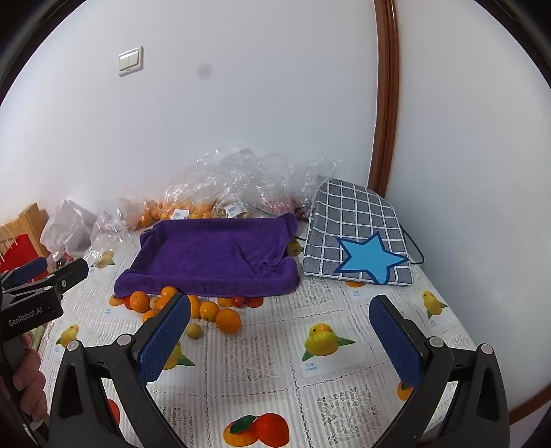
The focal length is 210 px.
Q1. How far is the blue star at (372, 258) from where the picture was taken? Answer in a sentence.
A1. Seen from the camera, the blue star at (372, 258) lies at a depth of 41.8 cm.

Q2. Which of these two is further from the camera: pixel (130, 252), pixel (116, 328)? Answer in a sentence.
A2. Out of pixel (130, 252) and pixel (116, 328), the one further from the camera is pixel (130, 252).

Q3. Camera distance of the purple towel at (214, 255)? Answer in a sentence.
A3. The purple towel at (214, 255) is at a depth of 45.0 cm.

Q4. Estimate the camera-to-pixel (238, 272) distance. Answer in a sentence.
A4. From where the picture was taken, pixel (238, 272) is about 41.1 cm away.

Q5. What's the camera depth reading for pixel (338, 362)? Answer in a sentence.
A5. From the viewpoint of this photo, pixel (338, 362) is 26.0 cm away.

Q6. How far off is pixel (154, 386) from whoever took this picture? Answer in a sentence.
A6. Pixel (154, 386) has a depth from the camera of 20.7 cm.

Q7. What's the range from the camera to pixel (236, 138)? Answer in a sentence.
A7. From where the picture was taken, pixel (236, 138) is about 57.6 cm away.

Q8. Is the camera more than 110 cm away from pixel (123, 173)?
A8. no

